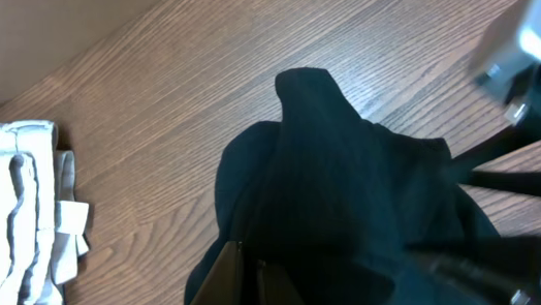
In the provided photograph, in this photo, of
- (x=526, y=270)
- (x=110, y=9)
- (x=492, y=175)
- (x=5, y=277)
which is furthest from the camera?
(x=110, y=9)

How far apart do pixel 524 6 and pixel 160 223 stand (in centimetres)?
39.6

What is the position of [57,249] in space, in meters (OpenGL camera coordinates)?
(-0.251, -0.114, -0.383)

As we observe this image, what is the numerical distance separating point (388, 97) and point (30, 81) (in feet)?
1.530

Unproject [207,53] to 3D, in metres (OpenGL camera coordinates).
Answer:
(-0.081, 0.125, -0.417)

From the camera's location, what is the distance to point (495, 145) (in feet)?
0.602

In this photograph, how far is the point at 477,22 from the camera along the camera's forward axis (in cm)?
37.0

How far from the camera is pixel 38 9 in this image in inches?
13.17

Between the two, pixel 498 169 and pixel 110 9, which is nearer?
pixel 498 169

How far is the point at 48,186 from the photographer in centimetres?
37.9

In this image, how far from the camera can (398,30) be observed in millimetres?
383

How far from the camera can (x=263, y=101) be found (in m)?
0.401

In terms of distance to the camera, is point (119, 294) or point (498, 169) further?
point (119, 294)

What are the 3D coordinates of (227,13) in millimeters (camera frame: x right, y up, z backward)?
(-55, 175, -416)

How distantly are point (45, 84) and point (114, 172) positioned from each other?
0.166 m

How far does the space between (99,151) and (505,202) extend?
475mm

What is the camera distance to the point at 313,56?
395 mm

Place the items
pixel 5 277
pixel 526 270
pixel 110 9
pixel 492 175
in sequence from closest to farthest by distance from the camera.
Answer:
pixel 526 270 < pixel 492 175 < pixel 5 277 < pixel 110 9

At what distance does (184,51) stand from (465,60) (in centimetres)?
32.8

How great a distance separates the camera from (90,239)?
42.3cm

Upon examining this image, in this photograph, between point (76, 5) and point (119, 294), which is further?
point (119, 294)

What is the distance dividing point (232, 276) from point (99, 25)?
0.438m

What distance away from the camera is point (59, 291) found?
1.253 ft
